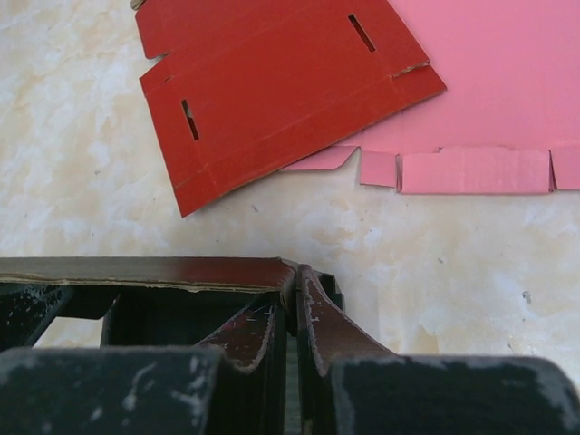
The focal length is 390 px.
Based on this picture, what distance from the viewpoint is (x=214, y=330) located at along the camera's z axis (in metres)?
0.22

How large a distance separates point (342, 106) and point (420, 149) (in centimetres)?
5.3

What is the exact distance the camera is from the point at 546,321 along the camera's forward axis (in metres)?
0.18

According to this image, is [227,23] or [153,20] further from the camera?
[153,20]

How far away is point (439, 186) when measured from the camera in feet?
0.69

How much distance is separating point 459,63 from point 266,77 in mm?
119

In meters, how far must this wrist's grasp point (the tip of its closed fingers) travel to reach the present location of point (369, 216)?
0.09

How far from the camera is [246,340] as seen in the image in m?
0.08

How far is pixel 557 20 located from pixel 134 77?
0.29m

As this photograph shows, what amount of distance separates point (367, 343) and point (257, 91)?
0.680ft

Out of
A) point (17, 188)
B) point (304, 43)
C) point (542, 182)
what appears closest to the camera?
point (542, 182)

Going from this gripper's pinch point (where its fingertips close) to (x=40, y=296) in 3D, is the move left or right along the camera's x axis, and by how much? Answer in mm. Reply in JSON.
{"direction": "left", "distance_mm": 106}

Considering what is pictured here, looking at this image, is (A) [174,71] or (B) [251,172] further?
(A) [174,71]

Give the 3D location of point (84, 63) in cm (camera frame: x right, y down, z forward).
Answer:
(-17.0, -12.7, 33.0)

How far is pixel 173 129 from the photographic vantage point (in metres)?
0.26

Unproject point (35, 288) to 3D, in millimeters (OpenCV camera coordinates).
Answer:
(-106, 30, 166)

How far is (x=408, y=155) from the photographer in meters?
0.22

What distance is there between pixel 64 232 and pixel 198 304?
0.409 ft

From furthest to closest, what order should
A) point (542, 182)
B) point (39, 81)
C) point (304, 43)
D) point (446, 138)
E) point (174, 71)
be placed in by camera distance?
point (39, 81)
point (174, 71)
point (304, 43)
point (446, 138)
point (542, 182)

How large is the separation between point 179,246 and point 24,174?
15.6cm

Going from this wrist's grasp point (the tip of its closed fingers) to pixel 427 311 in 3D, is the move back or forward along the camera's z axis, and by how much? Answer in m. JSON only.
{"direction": "forward", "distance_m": 0.051}

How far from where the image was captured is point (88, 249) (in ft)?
0.89

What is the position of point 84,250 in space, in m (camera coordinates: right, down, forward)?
(-0.140, 0.023, 0.271)

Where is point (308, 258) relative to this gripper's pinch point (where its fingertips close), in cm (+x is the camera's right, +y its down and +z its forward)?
(0.9, 0.2, 7.8)

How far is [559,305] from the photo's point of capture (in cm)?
18.4

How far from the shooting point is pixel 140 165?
28.1 centimetres

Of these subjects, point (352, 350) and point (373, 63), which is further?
point (373, 63)
